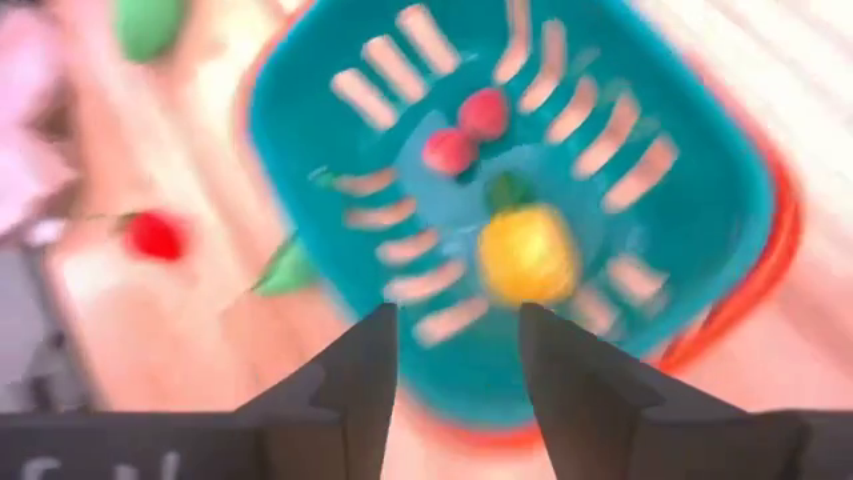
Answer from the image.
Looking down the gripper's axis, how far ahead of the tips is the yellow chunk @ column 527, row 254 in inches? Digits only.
4.0
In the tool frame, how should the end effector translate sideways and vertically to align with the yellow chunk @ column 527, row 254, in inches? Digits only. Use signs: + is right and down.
(+1.6, +1.0)
